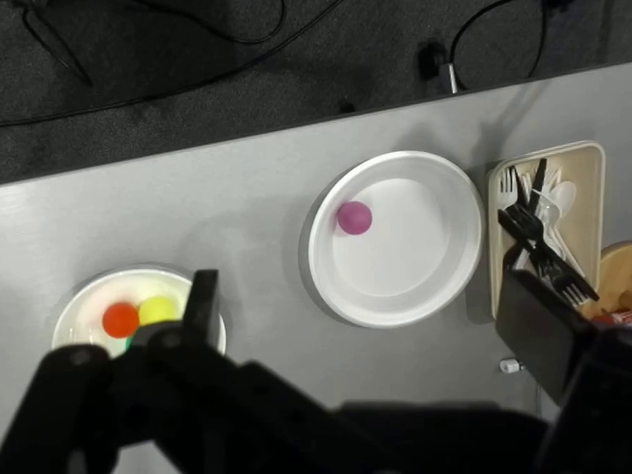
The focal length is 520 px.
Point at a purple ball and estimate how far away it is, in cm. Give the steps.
Position in the image: (353, 216)
Edge pixels: (342, 205), (367, 230)
Span in pixels = √((367 − 342)² + (230 − 205)²) = 35 px
Actual span ≈ 4.1 cm
Distance from the camera = focal length × actual span / span in pixels = 520 × 4.1 / 35 = 60.9 cm
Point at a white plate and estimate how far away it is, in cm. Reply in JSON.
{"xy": [391, 273], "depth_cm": 65.8}
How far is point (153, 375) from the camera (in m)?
0.111
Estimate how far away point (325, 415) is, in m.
0.086
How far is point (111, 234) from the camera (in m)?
0.572
